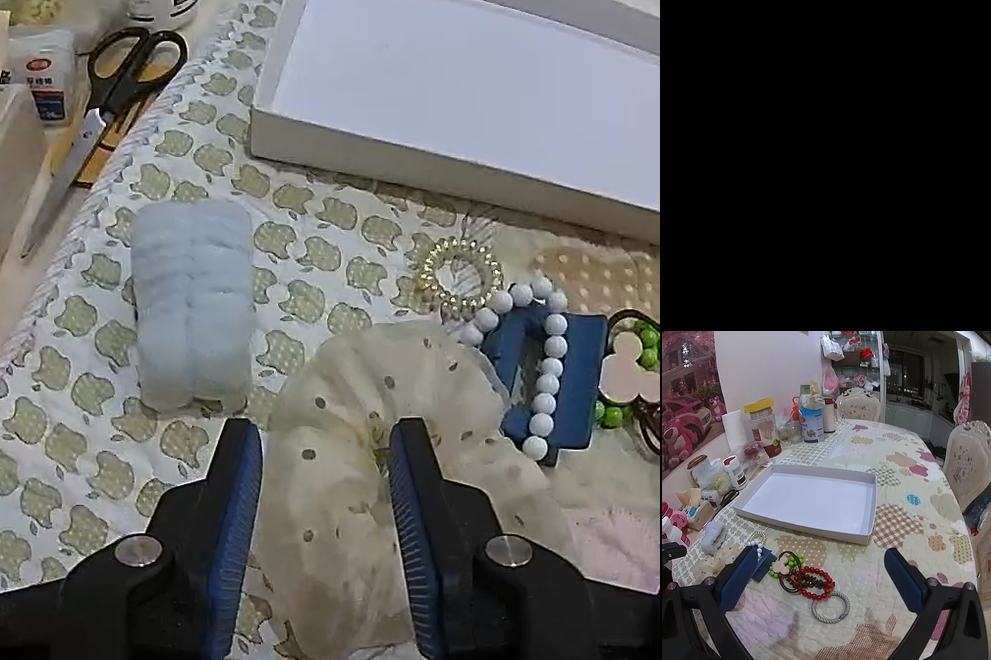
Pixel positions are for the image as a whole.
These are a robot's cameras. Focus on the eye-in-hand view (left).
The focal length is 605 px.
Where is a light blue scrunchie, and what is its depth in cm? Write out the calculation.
Location: (193, 306)
Edge pixels: (191, 201), (195, 402)
Span in the image = √((195 − 191)² + (402 − 201)²) = 201 px
Actual span ≈ 7.8 cm
Distance from the camera = focal length × actual span / span in the image = 605 × 7.8 / 201 = 23.5 cm
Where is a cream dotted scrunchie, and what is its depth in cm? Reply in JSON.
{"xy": [358, 410], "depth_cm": 20.8}
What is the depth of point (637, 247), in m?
0.302
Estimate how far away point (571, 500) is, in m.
0.229
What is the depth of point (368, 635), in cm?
17.0
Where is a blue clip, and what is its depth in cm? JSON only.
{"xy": [574, 419], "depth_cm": 21.9}
